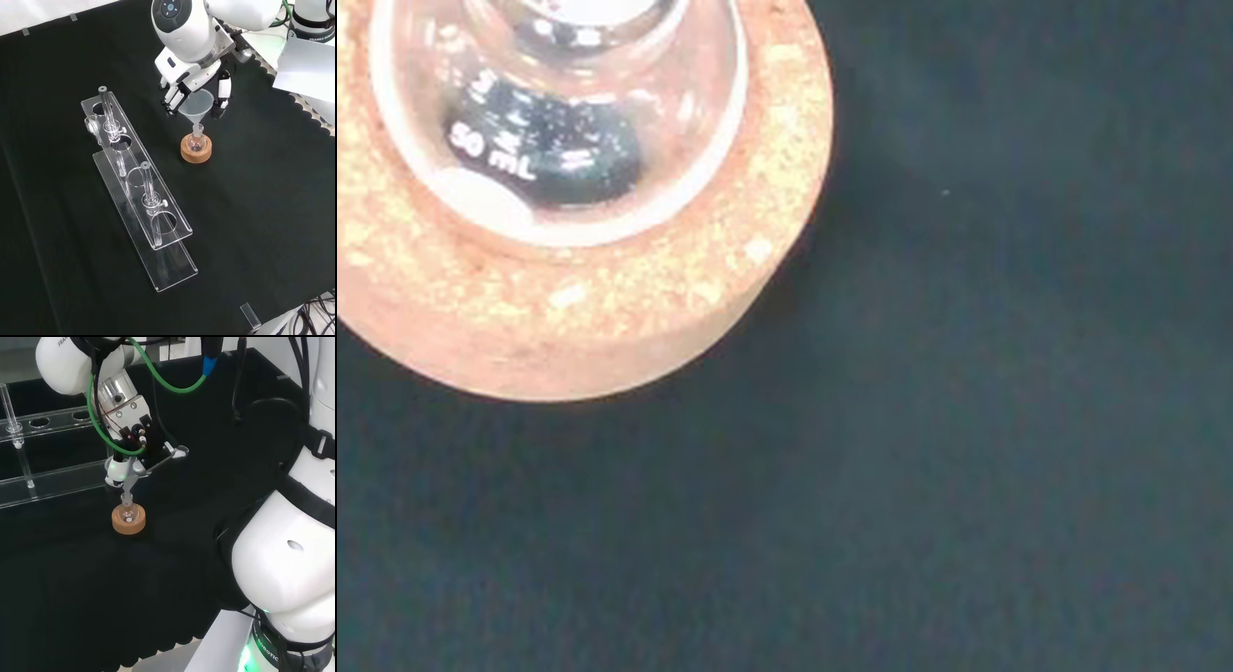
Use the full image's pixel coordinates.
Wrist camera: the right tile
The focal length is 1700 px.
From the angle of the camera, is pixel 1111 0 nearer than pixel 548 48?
No

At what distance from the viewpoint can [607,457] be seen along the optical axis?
0.255 meters

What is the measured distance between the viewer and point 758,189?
0.242 metres

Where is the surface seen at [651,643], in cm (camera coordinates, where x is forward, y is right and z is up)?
(24.8, -1.9, -4.4)

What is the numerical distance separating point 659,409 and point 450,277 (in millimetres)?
44

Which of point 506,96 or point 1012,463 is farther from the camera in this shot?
point 1012,463

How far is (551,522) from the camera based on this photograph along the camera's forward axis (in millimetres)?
250

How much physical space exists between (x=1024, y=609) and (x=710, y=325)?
6.7 cm

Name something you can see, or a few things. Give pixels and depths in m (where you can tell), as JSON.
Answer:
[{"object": "cork ring", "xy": [685, 287]}, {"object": "flask", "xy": [557, 107], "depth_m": 0.225}]

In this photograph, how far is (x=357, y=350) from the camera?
25.2 centimetres

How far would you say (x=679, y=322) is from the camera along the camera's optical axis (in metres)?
0.235

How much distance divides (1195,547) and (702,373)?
8.5cm

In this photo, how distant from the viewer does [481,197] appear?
0.752 ft

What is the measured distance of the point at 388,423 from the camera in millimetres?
249

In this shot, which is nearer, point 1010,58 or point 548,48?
point 548,48

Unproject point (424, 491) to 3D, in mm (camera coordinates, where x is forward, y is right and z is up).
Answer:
(248, -51, -22)

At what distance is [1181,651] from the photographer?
0.877ft

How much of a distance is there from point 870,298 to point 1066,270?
1.39 inches
